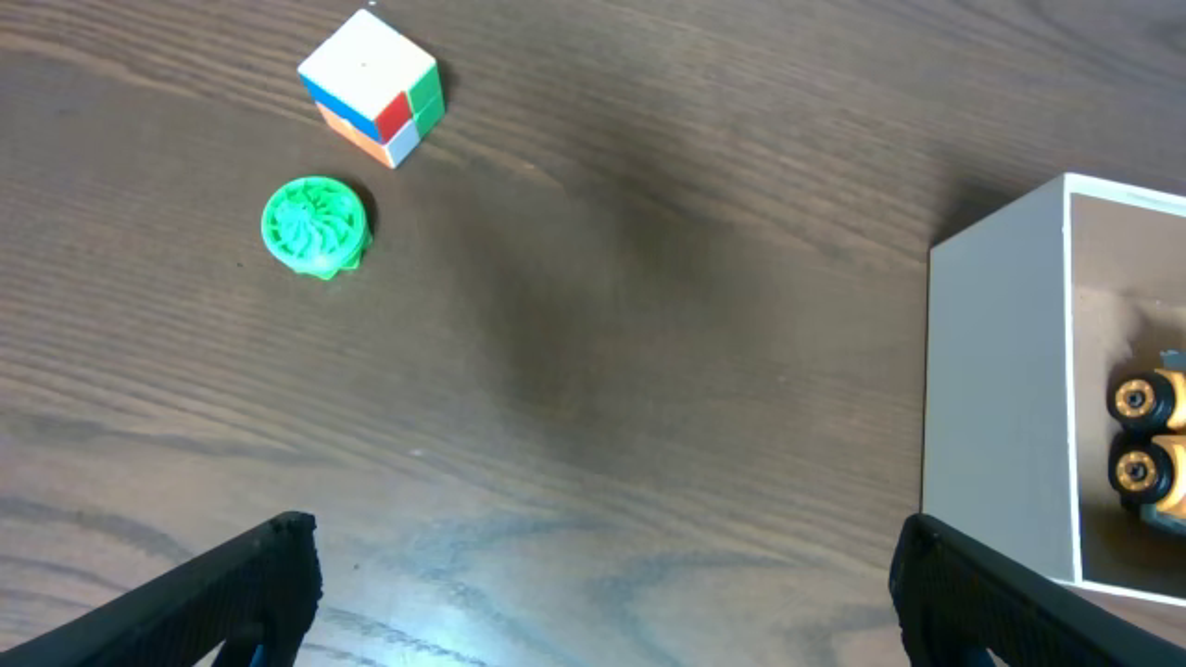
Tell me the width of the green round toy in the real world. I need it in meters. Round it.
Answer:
0.06 m
